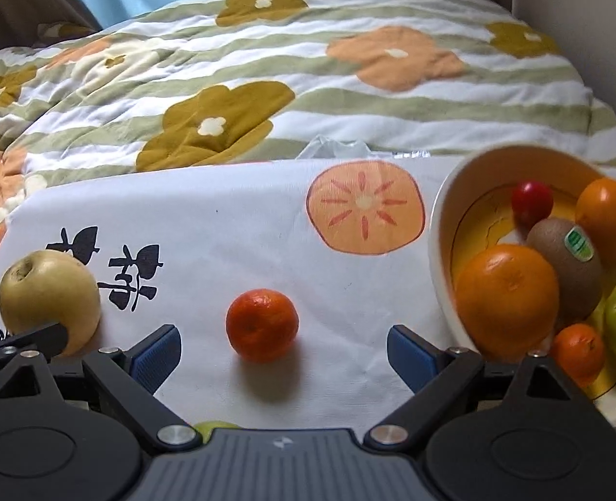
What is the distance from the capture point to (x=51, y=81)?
2.491ft

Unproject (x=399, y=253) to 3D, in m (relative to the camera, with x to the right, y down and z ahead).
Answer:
(0.059, 0.002, 0.226)

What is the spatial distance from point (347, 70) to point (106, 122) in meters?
0.523

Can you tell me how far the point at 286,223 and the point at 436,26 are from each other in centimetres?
79.8

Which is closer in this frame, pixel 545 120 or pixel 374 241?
pixel 374 241

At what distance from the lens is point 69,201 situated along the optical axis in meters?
0.278

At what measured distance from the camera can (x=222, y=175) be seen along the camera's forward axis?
0.275 m

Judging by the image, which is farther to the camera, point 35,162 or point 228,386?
point 35,162

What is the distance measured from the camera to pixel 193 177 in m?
0.277

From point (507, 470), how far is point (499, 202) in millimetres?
224

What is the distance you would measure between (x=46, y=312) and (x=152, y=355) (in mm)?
125

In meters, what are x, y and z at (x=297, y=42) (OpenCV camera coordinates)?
(-0.016, -0.463, 0.716)

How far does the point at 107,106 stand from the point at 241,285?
722 mm

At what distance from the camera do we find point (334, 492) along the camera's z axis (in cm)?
4.5

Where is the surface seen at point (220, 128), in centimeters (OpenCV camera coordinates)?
(-14.9, -21.1, 59.0)

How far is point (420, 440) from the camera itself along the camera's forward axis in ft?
0.197

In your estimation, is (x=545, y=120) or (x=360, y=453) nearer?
(x=360, y=453)

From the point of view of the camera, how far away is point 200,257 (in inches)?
9.31

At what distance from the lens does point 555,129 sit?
52.2 centimetres

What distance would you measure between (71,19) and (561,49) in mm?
1867

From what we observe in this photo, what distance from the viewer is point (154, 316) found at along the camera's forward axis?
0.216 metres

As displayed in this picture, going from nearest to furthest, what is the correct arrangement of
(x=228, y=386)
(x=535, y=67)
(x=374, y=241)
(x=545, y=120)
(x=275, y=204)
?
(x=228, y=386) < (x=374, y=241) < (x=275, y=204) < (x=545, y=120) < (x=535, y=67)

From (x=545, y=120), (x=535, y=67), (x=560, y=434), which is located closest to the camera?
(x=560, y=434)
